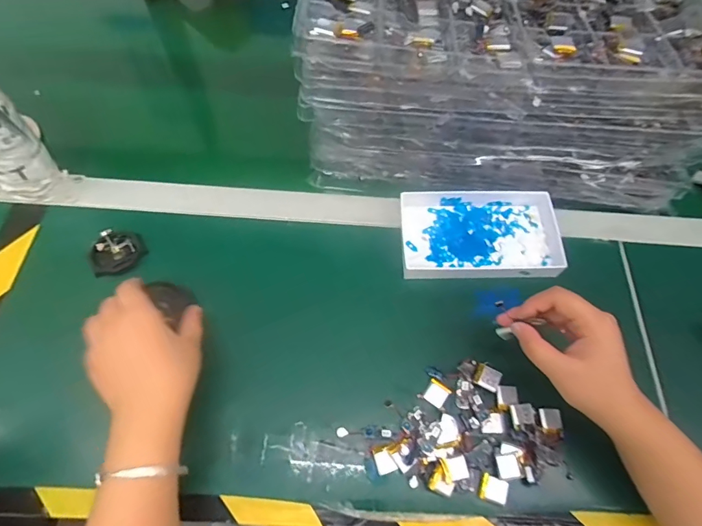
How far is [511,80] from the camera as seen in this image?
406 millimetres

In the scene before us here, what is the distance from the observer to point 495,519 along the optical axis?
0.363 m

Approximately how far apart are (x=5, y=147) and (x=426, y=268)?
43.3 cm

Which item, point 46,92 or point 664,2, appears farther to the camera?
point 46,92

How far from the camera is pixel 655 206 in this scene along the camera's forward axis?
0.504m

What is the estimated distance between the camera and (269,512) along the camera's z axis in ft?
1.202

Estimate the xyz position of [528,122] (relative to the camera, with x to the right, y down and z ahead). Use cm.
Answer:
(18.4, -14.5, 43.3)

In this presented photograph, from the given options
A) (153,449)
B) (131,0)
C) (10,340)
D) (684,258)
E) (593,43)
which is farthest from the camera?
(131,0)

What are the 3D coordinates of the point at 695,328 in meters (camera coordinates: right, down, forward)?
(0.360, 0.069, 0.428)

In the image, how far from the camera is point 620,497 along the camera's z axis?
1.191ft

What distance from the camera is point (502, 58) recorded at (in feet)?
1.314

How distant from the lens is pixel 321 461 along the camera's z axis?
1.259 ft

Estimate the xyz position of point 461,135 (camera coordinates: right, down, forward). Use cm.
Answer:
(12.7, -14.6, 48.2)

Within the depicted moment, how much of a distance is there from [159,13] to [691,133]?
0.860m

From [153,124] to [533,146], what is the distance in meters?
0.756

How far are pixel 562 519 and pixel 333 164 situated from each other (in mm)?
430

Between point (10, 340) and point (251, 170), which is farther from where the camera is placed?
point (251, 170)

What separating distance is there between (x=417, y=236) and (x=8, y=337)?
0.428m

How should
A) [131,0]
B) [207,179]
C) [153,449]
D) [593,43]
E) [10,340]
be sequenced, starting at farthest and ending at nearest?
[207,179]
[131,0]
[10,340]
[593,43]
[153,449]

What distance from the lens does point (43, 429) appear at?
41.8 cm

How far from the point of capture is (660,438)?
0.323 meters

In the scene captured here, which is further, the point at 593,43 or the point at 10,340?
the point at 10,340

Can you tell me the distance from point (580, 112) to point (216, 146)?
2.452ft
